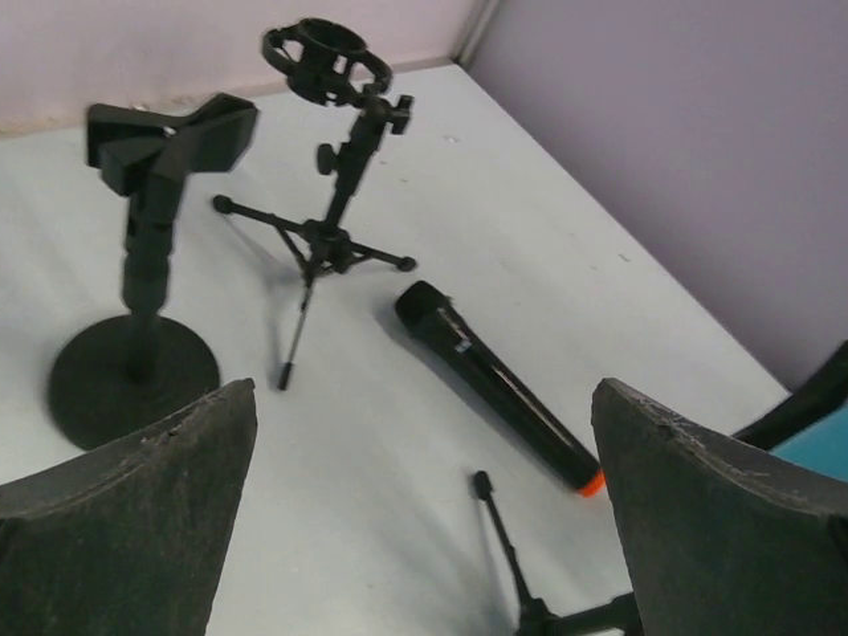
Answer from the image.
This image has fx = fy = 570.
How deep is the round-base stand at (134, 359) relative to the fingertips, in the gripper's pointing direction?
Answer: 13.6cm
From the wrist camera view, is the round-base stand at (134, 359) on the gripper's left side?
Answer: yes
